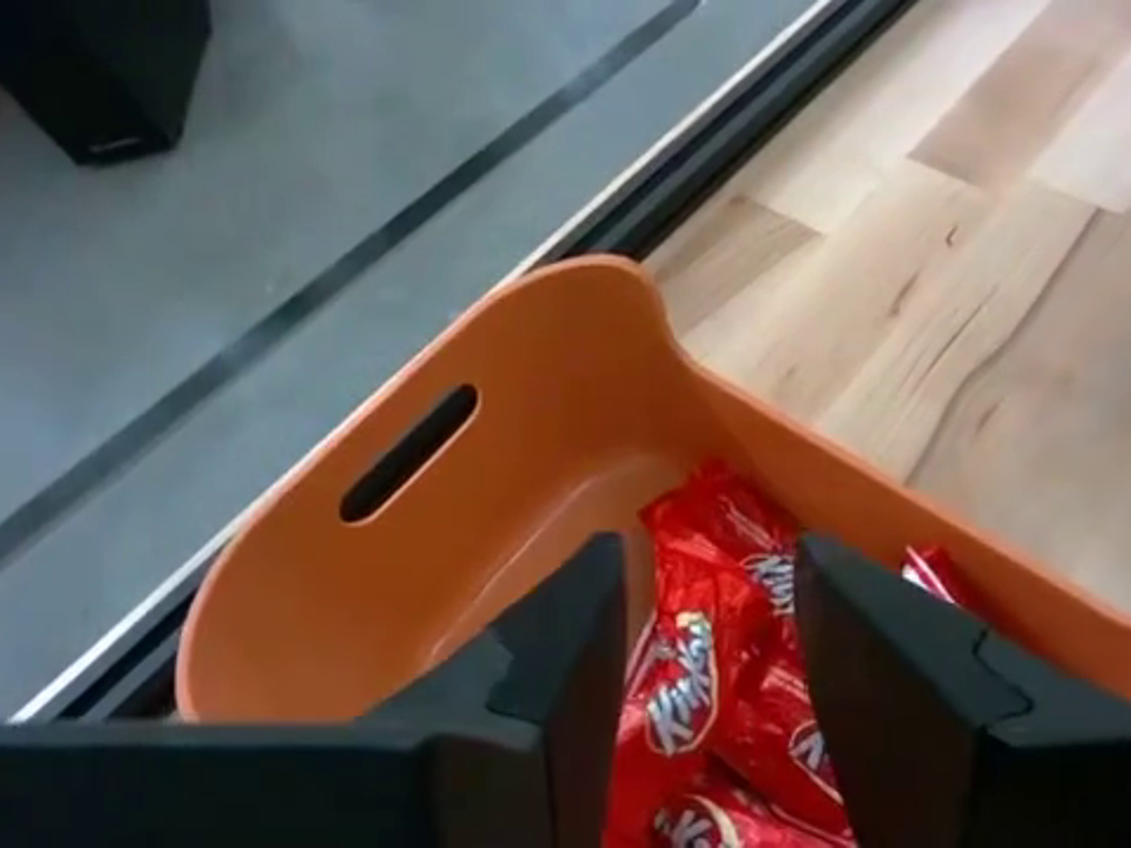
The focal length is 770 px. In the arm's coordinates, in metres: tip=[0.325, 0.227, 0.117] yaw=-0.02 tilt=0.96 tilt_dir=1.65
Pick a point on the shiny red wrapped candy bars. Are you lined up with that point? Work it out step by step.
Shiny red wrapped candy bars: pixel (712, 672)
Spot straight below the gripper: (737, 717)
Error right in the image ≈ -0.004 m
Error up in the image ≈ 0.009 m
Image right, in the arm's axes = (cos(yaw), sin(yaw)) = (cos(-0.02), sin(-0.02)) = (1.000, -0.020)
Image up, in the arm's axes = (-sin(yaw), cos(yaw)) = (0.020, 1.000)
Move = error right × image right + error up × image up = -0.004 × (1.000, -0.020) + 0.009 × (0.020, 1.000) = (-0.004, 0.009) m
Target = tip + move = (0.325, 0.227) + (-0.004, 0.009) = (0.321, 0.236) m
Length of the move = √((-0.004)² + 0.009²) = 0.010 m
Lined up (within 0.02 m)? 0.010 < 0.02, so yes
